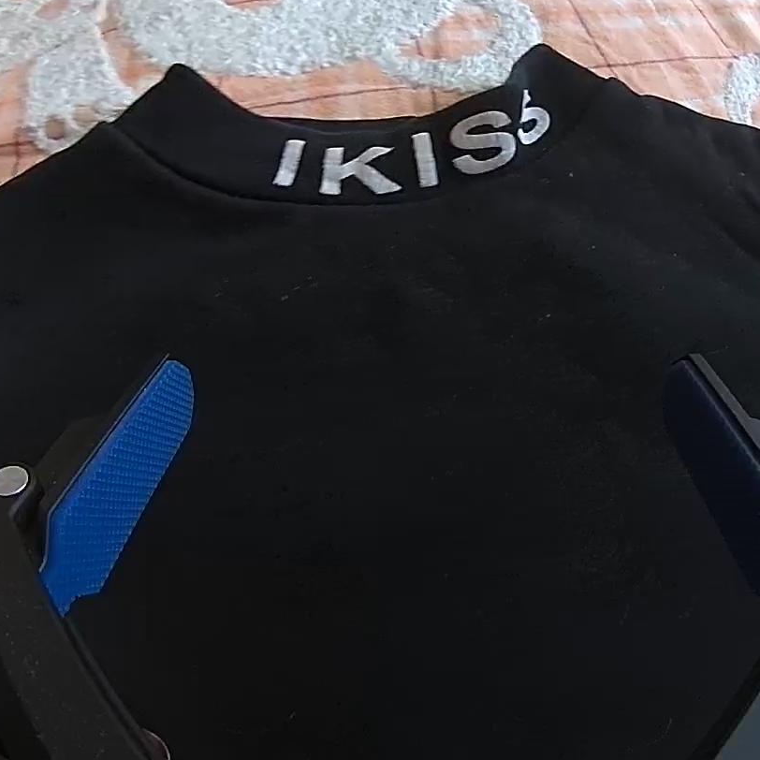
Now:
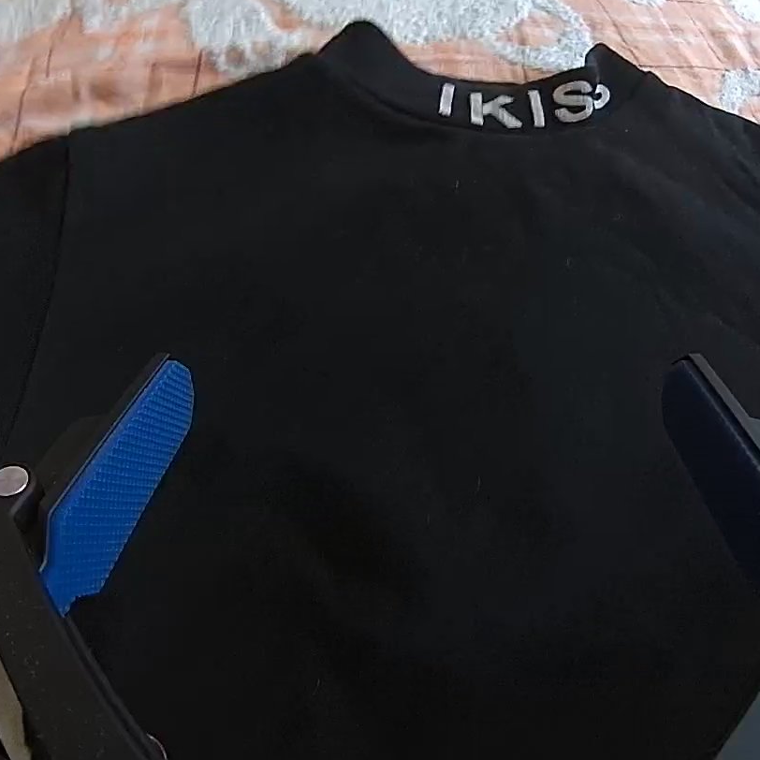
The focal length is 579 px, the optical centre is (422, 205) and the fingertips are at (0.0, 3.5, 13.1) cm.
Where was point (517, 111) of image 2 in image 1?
[393, 168]
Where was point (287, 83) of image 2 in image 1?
[76, 167]
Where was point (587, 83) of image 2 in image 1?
[502, 113]
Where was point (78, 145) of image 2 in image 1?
out of view
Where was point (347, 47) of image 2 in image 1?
[152, 108]
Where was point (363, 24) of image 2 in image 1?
[182, 72]
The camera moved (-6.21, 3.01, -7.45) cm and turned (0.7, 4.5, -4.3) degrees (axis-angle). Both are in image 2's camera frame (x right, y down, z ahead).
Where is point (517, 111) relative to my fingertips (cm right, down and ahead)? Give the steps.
Match in image 1: (393, 168)
Lens distortion: small
With the camera's turn undone = (393, 168) rotated by (-0.7, -4.5, 4.3) degrees = (350, 171)
Shift in x = 350 − 517 = -167 px
Pixels from centre = 350 − 422 = -72 px
Depth = (focal length × move right − pixels from centre × move ahead) ÷ shift = (579 × (-6.21) − (-72) × (-7.45)) ÷ (-167) = (-3595.59 − 536.4) ÷ (-167) = -4131.99 ÷ (-167) = 24.7 cm
Right of the camera = (x − centre x) × depth ÷ focal length = (517 − 422) × 24.7 ÷ 579 = 4.1 cm
Down from the camera = (y − centre y) × depth ÷ focal length = (111 − 205) × 24.7 ÷ 579 = -4.0 cm
Offset = (right, down, depth) − fingertips = (4.1, -4.0, 24.7) − (0.0, 3.5, 13.1) = (4.1, -7.5, 11.6) cm
If I closed now, would that point be between the fingertips? no
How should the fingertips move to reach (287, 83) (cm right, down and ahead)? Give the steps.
Match in image 1: (76, 167)
Lens distortion: too large to triangulate
Estimated depth ≈ 21.7 cm
Right of the camera ≈ -5.2 cm
Down from the camera ≈ -4.7 cm
Offset = (right, down, depth) − fingertips = (-5.2, -4.7, 21.7) − (0.0, 3.5, 13.1) = (-5.2, -8.2, 8.6) cm
If I closed now, would that point be between the fingertips? no
